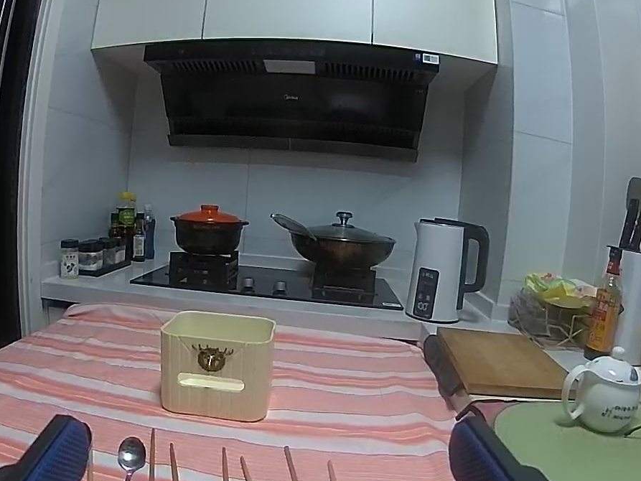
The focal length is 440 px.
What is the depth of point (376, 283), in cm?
144.2
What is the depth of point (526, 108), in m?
0.966
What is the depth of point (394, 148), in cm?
152.7
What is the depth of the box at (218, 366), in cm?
64.6
